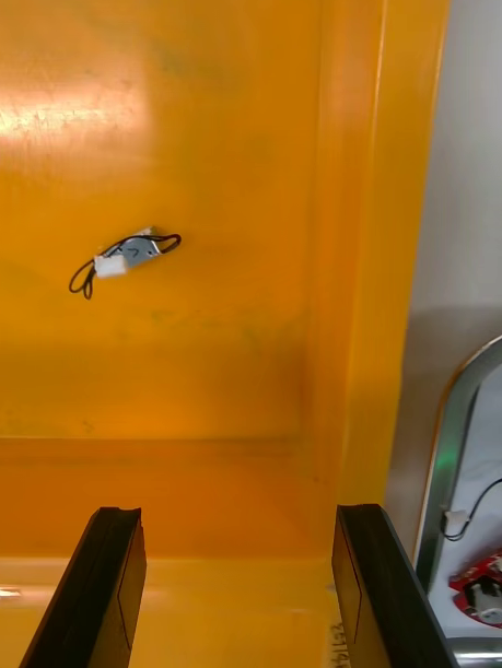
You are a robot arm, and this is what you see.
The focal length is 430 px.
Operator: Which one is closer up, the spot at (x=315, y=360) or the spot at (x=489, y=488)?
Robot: the spot at (x=315, y=360)
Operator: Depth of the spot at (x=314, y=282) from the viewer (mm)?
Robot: 186 mm
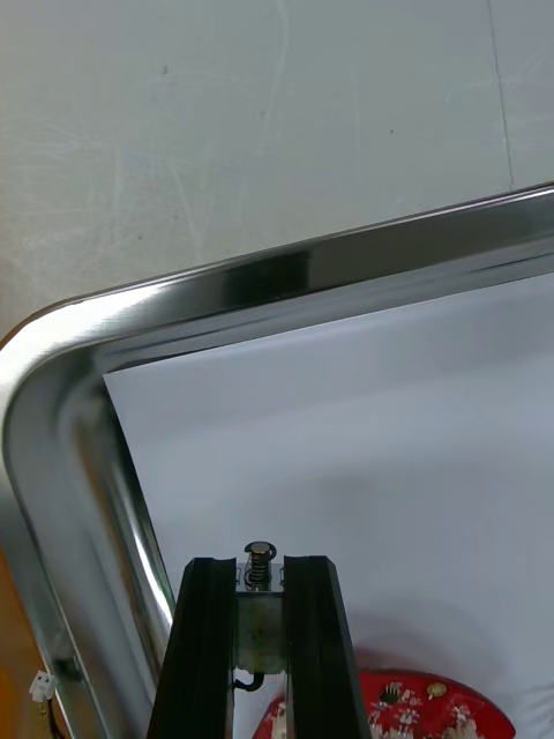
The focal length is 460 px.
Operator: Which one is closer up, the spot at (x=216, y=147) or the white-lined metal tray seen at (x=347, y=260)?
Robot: the white-lined metal tray seen at (x=347, y=260)
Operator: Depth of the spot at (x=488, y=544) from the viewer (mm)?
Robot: 149 mm
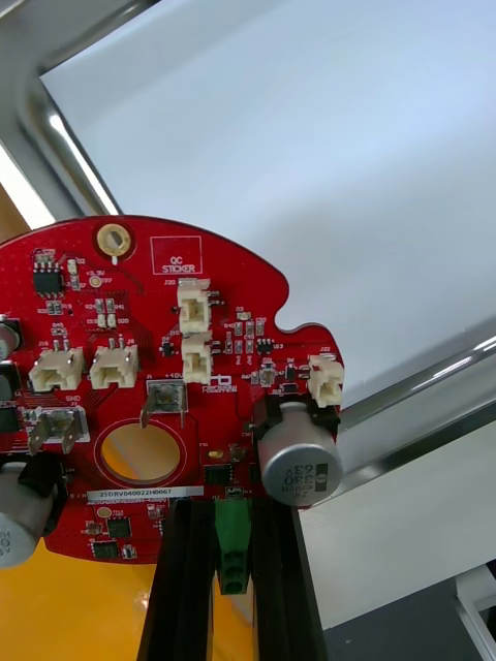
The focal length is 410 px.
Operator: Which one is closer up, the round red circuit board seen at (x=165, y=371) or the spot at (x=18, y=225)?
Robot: the round red circuit board seen at (x=165, y=371)
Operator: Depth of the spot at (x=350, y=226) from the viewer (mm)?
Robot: 195 mm
